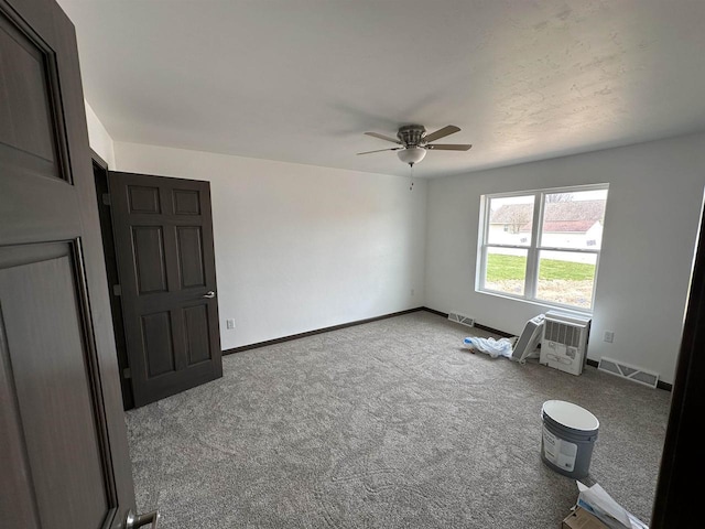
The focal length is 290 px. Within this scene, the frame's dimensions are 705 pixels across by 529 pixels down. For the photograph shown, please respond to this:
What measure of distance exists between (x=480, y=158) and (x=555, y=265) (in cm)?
168

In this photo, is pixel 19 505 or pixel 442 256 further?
pixel 442 256

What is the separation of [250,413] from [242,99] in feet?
8.18

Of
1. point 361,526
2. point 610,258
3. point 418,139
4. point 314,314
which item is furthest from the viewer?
point 314,314

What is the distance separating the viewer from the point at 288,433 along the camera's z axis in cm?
228

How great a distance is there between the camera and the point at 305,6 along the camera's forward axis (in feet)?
3.85

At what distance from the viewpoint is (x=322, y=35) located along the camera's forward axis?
1350 millimetres

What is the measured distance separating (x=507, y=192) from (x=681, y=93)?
2.25m

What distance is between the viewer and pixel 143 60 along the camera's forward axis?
153 cm

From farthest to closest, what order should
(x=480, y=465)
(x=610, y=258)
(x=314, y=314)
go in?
(x=314, y=314) → (x=610, y=258) → (x=480, y=465)

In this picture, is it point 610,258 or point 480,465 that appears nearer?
point 480,465

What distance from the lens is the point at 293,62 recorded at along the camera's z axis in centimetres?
155

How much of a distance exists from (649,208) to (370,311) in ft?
11.9

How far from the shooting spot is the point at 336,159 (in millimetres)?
3670

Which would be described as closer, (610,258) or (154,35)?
(154,35)

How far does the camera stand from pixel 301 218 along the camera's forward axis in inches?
159

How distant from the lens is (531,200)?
12.8 ft

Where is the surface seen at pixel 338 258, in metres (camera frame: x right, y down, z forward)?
(-0.21, -0.09, 4.47)

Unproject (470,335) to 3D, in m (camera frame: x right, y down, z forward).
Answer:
(1.76, 1.06, 4.29)

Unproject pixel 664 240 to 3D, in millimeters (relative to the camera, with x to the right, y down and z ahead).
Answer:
(3067, -233, 2830)

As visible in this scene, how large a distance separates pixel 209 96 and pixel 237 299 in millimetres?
2400

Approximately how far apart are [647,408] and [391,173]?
13.1ft

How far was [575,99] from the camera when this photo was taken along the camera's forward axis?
1.96 meters
